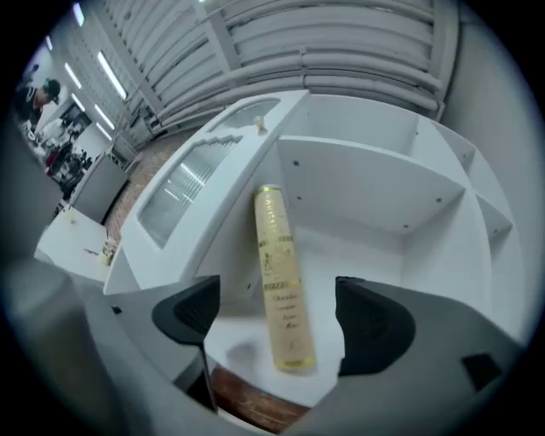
Depth-wise, the surface at (361, 236) or the surface at (274, 129): which comes first?

The surface at (274, 129)

Quick one: depth of the surface at (313, 204)?

0.358 m

Find the depth of the surface at (313, 256).

0.332 m

